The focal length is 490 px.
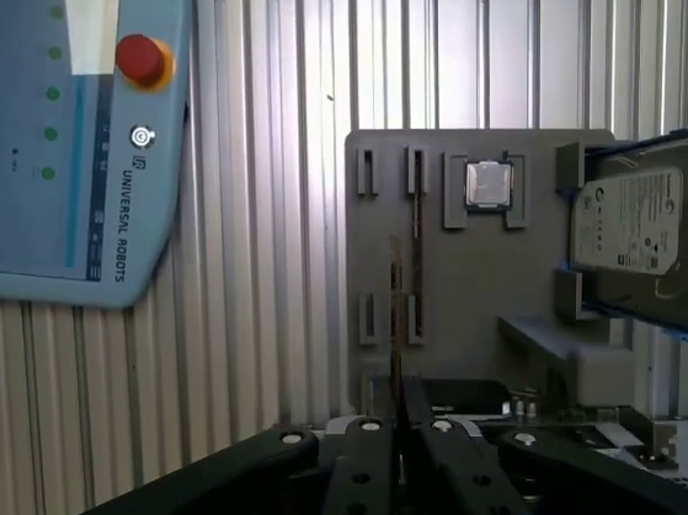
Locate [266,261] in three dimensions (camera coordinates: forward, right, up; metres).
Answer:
(0.380, -0.060, -0.003)

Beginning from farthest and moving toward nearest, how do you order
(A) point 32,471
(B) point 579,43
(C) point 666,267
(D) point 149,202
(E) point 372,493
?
1. (A) point 32,471
2. (B) point 579,43
3. (D) point 149,202
4. (C) point 666,267
5. (E) point 372,493

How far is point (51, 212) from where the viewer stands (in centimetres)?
35.0

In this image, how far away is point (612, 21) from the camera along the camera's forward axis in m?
0.365

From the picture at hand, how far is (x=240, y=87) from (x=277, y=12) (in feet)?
0.208

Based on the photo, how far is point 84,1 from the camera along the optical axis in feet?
1.108

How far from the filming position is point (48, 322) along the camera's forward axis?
0.386 metres

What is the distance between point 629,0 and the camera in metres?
0.362

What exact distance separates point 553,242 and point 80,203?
350 mm

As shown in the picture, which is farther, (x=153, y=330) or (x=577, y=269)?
(x=153, y=330)

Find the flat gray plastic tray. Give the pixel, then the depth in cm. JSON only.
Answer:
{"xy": [458, 291], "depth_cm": 37.2}

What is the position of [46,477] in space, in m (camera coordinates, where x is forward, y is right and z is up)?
(0.396, -0.240, -0.178)

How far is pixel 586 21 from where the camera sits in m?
0.366

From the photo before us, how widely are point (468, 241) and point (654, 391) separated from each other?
0.200 meters

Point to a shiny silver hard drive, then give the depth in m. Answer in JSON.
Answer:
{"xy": [649, 241], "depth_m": 0.273}

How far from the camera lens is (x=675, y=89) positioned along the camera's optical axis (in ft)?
1.203

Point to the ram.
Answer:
[396, 315]

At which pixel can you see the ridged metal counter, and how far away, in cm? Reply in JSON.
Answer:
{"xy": [262, 204], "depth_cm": 37.7}

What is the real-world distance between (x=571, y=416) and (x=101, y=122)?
0.377 metres

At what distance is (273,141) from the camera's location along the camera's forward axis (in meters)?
0.374

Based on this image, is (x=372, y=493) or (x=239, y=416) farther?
(x=239, y=416)
